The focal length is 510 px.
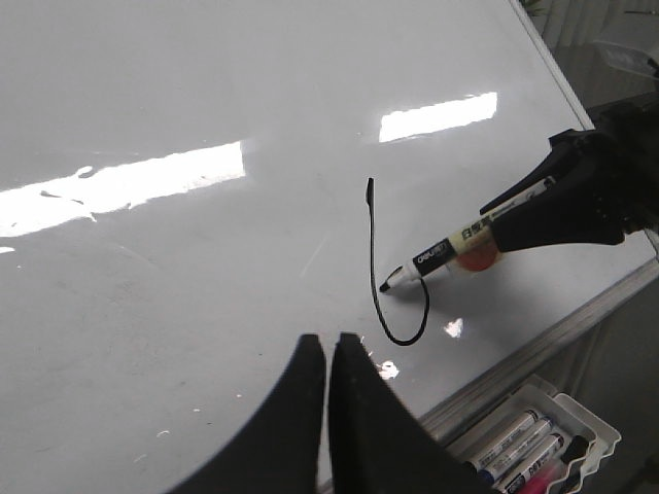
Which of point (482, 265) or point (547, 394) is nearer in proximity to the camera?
point (482, 265)

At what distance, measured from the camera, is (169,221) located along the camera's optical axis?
0.935 feet

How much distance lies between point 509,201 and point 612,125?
0.070m

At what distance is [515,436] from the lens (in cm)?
52.9

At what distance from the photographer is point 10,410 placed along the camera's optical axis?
0.718 ft

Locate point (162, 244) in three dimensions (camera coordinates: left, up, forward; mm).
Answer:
(92, -10, 278)

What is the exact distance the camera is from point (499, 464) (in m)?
0.495

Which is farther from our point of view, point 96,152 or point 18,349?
point 96,152

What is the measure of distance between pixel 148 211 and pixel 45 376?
0.312ft

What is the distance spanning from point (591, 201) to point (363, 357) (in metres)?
0.236

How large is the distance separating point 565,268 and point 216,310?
0.335 meters

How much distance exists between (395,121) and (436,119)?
4.9 cm

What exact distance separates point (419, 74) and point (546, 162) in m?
0.166

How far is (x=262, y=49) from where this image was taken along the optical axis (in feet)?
1.204

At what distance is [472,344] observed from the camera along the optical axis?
372mm

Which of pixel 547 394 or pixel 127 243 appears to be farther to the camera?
pixel 547 394

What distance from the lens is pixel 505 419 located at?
0.550 m

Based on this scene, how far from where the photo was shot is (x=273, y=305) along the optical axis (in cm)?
29.9

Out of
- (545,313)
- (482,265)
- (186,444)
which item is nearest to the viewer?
(186,444)

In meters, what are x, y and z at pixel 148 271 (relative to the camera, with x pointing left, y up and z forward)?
(0.096, -0.024, 0.270)

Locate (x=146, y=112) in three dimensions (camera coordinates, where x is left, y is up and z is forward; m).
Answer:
(0.108, 0.067, 0.302)

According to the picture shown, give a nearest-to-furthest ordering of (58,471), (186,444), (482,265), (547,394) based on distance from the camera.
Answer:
1. (58,471)
2. (186,444)
3. (482,265)
4. (547,394)

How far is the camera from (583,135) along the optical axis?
312mm
